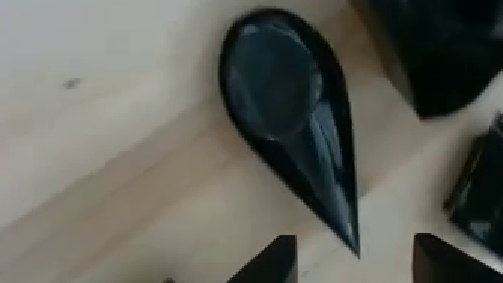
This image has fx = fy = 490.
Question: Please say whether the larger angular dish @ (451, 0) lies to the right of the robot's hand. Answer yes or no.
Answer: Yes.

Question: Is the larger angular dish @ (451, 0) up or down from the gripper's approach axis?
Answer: Up.

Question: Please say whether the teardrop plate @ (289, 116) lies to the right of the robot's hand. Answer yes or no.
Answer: No.

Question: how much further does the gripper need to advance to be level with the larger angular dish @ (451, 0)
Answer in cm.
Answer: 12.9 cm.

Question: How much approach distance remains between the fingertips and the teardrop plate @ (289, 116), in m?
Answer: 0.083 m.

